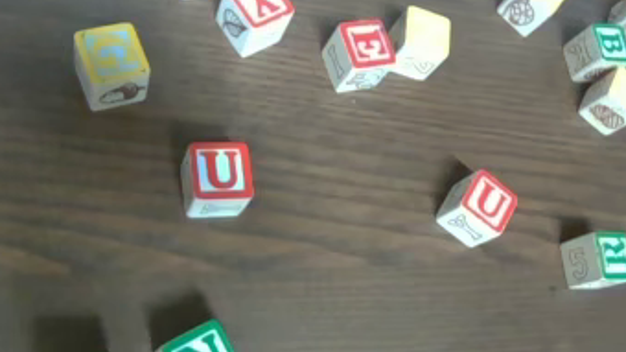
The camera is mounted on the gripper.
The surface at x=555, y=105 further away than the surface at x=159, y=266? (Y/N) Y
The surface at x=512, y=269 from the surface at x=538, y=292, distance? 2.2 cm
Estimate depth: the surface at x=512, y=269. 37.5 cm
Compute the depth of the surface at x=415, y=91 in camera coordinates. 39.9 cm
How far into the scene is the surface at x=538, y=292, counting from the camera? 37.6 cm
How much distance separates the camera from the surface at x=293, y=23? 38.5 cm
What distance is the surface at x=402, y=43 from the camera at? 37.5 cm
